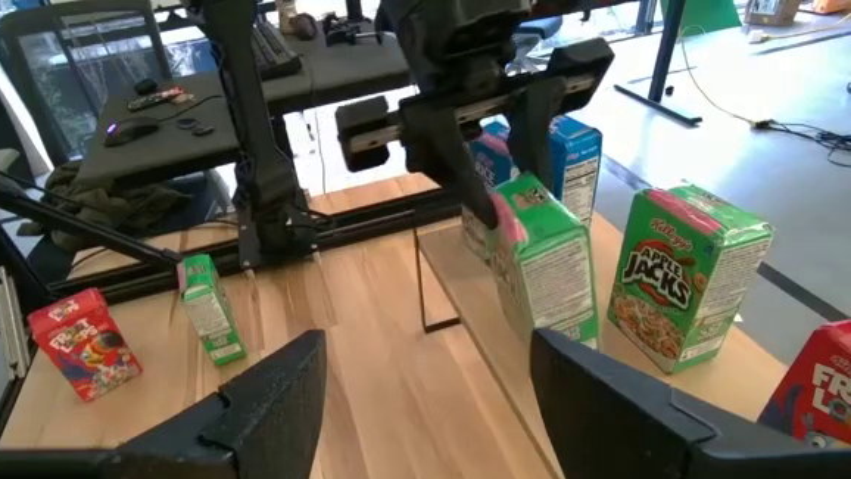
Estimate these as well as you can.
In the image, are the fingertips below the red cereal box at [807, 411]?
no
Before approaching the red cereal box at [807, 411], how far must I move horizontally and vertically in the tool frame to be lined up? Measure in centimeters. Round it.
right 20 cm; down 10 cm
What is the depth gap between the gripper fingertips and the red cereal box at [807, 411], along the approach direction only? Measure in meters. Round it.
about 0.10 m
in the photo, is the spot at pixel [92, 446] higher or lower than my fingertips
lower
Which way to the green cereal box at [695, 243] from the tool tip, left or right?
right
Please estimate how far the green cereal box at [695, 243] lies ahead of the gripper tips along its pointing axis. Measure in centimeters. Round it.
about 19 cm
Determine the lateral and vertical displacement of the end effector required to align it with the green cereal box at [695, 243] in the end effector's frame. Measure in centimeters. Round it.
right 18 cm; down 4 cm
